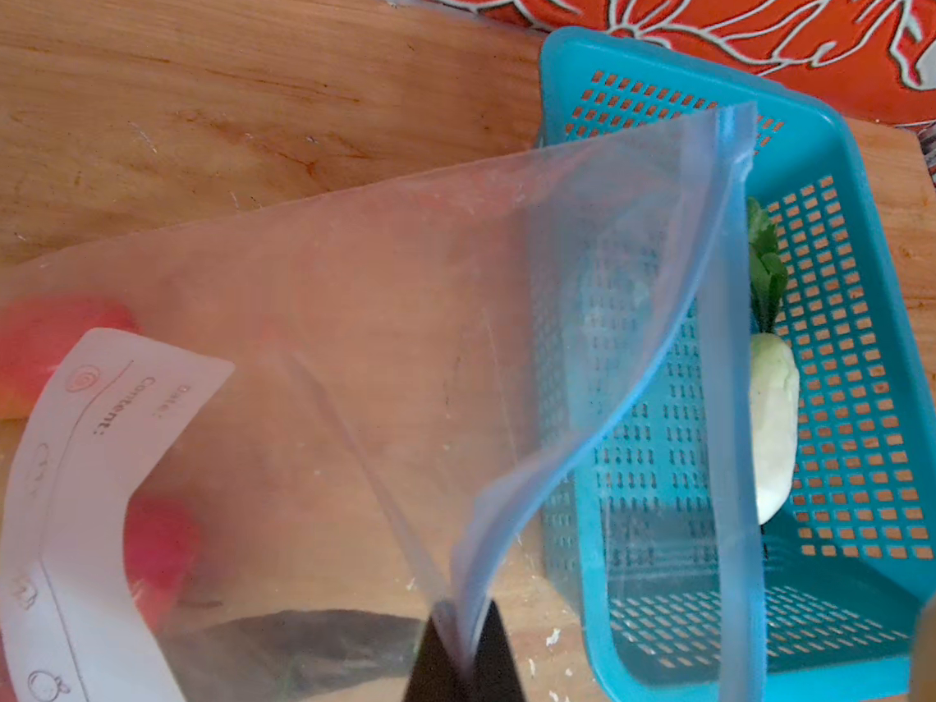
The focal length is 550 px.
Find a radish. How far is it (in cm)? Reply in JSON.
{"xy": [777, 388], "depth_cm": 38.6}
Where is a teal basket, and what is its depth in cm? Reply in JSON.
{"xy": [864, 543], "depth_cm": 36.4}
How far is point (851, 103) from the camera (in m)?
0.631
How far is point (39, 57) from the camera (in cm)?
33.9
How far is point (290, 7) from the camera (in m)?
0.413
